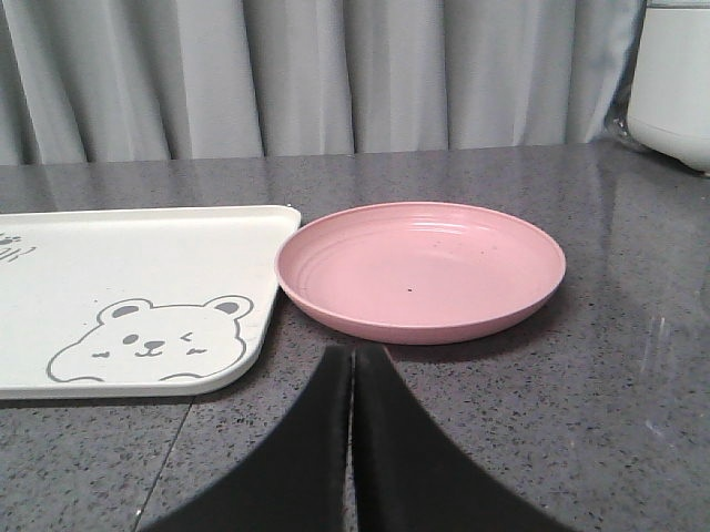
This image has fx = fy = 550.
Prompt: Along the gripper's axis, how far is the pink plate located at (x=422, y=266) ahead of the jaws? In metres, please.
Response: 0.276 m.

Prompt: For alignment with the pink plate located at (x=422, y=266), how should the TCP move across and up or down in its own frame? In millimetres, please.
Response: Right: 55 mm and down: 88 mm.

